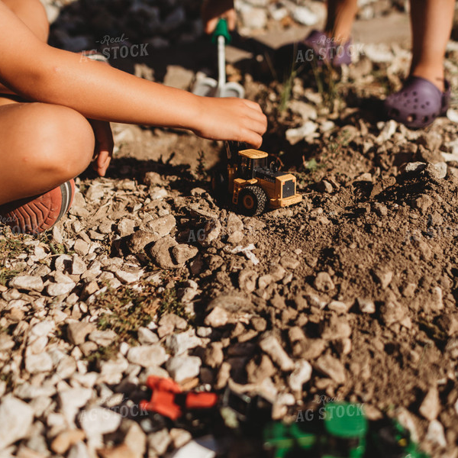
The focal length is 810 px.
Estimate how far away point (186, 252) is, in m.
0.921
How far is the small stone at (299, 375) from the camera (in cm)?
80.6
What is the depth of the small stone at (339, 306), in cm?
84.7
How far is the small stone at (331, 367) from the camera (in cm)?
80.4
